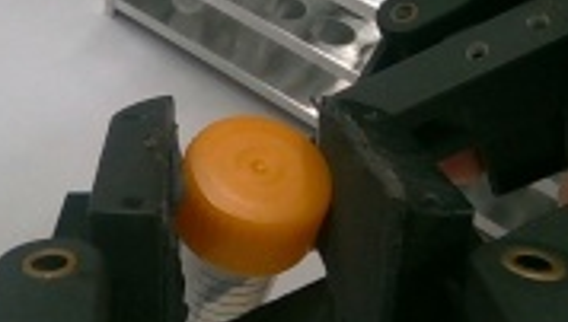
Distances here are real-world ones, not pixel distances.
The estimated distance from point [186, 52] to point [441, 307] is 26 centimeters.
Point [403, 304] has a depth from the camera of 8 centimeters.
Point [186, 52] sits 32 centimeters from the camera.
